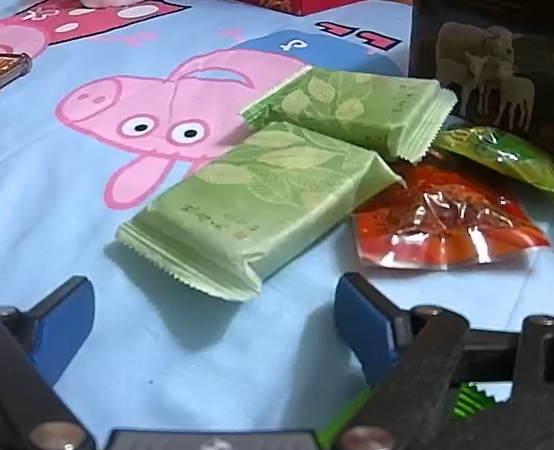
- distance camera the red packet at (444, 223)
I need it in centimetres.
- 17.9 cm
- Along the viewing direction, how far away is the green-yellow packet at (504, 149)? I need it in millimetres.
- 202 mm
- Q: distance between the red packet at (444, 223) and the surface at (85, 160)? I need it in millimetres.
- 165 mm
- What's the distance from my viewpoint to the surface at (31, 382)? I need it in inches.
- 2.7 in
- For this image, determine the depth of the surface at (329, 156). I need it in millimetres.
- 187 mm
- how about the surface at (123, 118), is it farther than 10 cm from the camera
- yep
